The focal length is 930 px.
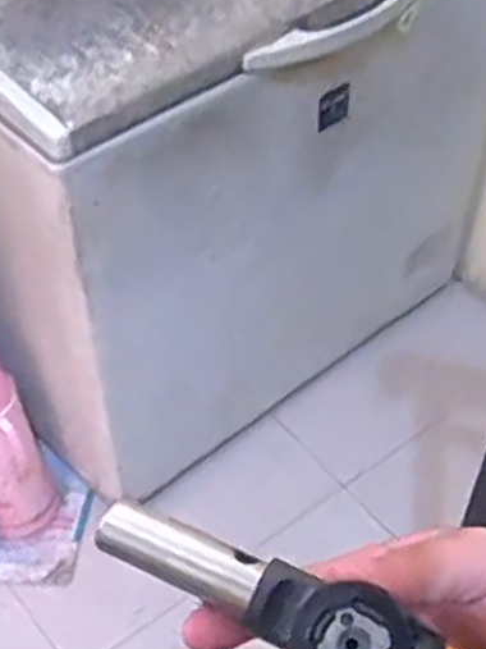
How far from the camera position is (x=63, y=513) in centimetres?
164.7

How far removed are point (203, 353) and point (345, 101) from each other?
470mm

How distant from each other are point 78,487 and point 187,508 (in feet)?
0.687

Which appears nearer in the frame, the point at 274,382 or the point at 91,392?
the point at 91,392

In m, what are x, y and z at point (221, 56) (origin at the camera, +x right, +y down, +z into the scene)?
(-0.025, -0.319, 1.164)

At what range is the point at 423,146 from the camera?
5.014 feet

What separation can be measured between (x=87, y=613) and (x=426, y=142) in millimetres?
951

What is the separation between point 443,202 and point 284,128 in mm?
407

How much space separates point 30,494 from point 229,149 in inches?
25.64

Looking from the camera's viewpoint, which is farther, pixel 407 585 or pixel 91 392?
pixel 91 392

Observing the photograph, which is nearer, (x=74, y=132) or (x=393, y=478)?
(x=74, y=132)

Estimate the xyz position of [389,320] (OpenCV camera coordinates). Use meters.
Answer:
(0.274, -0.005, 1.731)

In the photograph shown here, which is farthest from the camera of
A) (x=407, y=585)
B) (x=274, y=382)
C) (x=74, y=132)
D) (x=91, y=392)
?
(x=274, y=382)

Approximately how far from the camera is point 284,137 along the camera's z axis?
4.499 ft

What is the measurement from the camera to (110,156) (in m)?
1.121

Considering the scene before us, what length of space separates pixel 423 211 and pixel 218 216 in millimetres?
413

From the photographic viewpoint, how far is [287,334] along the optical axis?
1.639 meters

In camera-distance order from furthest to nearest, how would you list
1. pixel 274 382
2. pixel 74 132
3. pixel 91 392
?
pixel 274 382
pixel 91 392
pixel 74 132

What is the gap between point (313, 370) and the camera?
1689mm

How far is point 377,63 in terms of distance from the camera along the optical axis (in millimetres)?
1344

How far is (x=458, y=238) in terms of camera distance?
1732mm

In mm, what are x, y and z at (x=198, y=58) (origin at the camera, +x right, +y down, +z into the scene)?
(-52, -316, 1160)

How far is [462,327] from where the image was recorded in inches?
72.40
